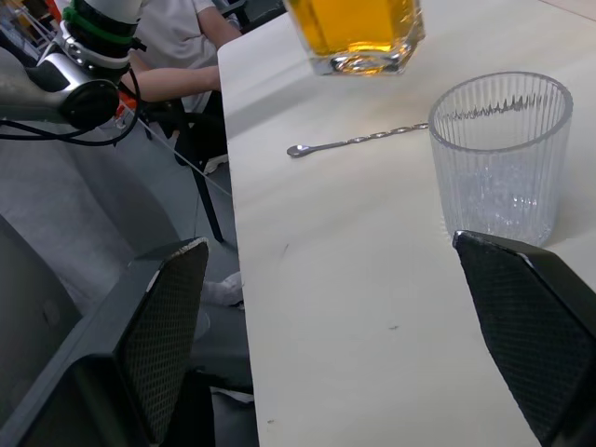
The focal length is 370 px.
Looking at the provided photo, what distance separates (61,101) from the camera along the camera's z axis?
0.342 meters

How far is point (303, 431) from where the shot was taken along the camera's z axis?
21.4 cm

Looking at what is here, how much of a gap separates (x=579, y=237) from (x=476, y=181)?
0.286 feet

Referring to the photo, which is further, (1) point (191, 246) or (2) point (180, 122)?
(2) point (180, 122)

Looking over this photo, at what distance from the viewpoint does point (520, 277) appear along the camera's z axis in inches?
2.88

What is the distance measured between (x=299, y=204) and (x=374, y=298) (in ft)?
0.400

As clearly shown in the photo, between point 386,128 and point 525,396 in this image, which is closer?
point 525,396

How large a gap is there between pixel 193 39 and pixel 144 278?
4.036 feet

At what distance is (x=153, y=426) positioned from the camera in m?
0.064

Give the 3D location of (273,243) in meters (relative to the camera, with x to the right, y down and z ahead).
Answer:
(-0.022, 0.020, 0.319)

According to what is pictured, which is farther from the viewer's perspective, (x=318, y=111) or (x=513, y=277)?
(x=318, y=111)

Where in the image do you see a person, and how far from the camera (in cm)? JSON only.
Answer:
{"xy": [186, 27], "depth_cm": 109.9}

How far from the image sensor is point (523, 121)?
0.216 metres

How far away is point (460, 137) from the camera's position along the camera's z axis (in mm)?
231

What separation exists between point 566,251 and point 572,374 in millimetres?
199

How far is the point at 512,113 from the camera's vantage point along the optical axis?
218 mm

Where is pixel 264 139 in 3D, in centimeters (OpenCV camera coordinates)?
(-4.1, -9.4, 42.9)

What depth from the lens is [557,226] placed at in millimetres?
234
